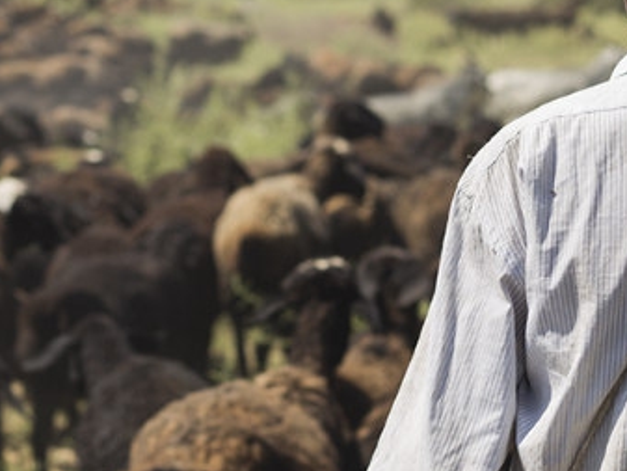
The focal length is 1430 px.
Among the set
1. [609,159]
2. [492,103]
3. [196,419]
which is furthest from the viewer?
[492,103]

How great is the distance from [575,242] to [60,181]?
41.7ft

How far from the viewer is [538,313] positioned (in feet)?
7.30

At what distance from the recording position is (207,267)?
37.2ft

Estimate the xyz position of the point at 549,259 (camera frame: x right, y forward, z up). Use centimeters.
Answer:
(36, 222, -4)

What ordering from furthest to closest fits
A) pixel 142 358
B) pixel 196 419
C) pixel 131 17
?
1. pixel 131 17
2. pixel 142 358
3. pixel 196 419

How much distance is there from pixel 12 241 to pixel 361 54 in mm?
21216

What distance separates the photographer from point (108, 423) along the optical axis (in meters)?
7.76

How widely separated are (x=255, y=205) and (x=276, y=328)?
153 centimetres

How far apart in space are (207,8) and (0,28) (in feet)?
29.7

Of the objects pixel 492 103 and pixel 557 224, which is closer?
pixel 557 224

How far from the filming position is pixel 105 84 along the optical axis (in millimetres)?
28232

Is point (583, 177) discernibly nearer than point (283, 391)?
Yes

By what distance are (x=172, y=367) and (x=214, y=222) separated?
4213 millimetres

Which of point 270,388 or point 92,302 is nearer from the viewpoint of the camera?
point 270,388

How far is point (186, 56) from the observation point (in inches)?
1330

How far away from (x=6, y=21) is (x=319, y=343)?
104ft

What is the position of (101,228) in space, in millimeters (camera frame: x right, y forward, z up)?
(-1750, 11760, 62)

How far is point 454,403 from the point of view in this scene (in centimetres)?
222

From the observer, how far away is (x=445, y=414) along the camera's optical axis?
222cm

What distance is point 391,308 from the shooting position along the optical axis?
9799 millimetres

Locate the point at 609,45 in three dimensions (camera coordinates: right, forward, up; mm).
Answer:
(5683, 28413, 3646)

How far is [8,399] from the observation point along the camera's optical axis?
9399mm
